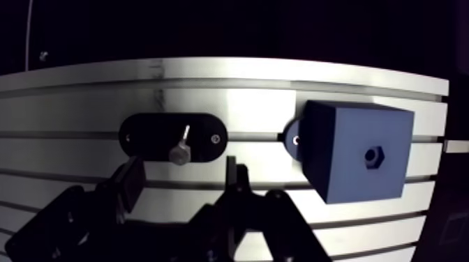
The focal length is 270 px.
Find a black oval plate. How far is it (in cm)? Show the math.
Position in the image: (150, 132)
Opposite edges: (118, 136), (227, 138)
Span in pixels = sqrt((227 - 118)**2 + (138 - 136)**2) = 109 px
Physical span ~ 10.3 cm
Depth = focal length * physical span / span in pixels = 270 * 10.3 / 109 = 25.5 cm
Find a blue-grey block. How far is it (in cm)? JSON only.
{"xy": [349, 130], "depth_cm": 18.0}
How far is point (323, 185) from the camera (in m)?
0.20
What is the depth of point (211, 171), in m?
0.26
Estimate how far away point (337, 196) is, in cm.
19.0
